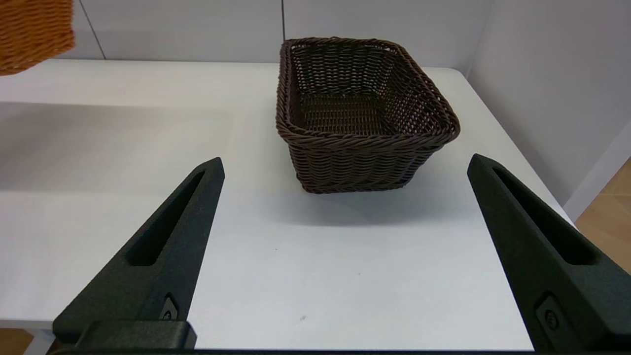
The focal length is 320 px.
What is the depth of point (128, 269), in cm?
7.4
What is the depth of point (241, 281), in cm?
29.8
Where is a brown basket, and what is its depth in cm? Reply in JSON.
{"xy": [367, 120], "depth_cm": 52.2}
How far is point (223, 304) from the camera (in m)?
0.28
